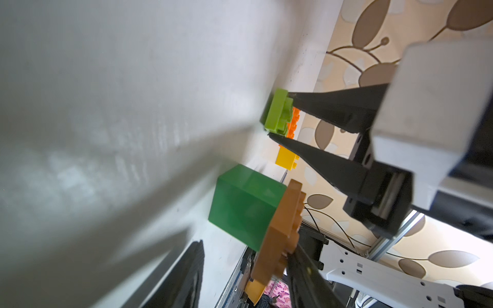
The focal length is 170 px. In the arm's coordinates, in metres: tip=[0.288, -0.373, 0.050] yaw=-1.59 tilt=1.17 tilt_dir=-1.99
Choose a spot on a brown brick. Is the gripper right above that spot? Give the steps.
Brown brick: at (280, 234)
Going straight down, the gripper lands at: (199, 225)
Error right in the image ≈ 0.005 m
Error up in the image ≈ 0.028 m, ignoring height (the point only appears below the landing spot because of the viewpoint)
Image right, in the arm's axes = (cos(yaw), sin(yaw)) = (cos(-1.59), sin(-1.59)) = (-0.019, -1.000)
Image up, in the arm's axes = (-sin(yaw), cos(yaw)) = (1.000, -0.019)
Move = error right · image right + error up · image up = 0.005 · (-0.019, -1.000) + 0.028 · (1.000, -0.019) = (0.028, -0.006) m
Goal = tip + move = (0.288, -0.373) + (0.028, -0.006) = (0.316, -0.379) m
Distance to move = √(0.028² + (-0.006)²) = 0.029 m
Lined up (within 0.02 m)? 0.029 ≥ 0.02, so no
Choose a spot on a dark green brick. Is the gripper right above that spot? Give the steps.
Dark green brick: at (245, 205)
Going straight down, the gripper lands at: (199, 225)
Error right in the image ≈ 0.018 m
Error up in the image ≈ 0.010 m
Image right, in the arm's axes = (cos(yaw), sin(yaw)) = (cos(-1.59), sin(-1.59)) = (-0.019, -1.000)
Image up, in the arm's axes = (-sin(yaw), cos(yaw)) = (1.000, -0.019)
Move = error right · image right + error up · image up = 0.018 · (-0.019, -1.000) + 0.010 · (1.000, -0.019) = (0.010, -0.018) m
Goal = tip + move = (0.288, -0.373) + (0.010, -0.018) = (0.298, -0.391) m
Distance to move = √(0.010² + (-0.018)²) = 0.021 m
Lined up (within 0.02 m)? 0.021 ≥ 0.02, so no
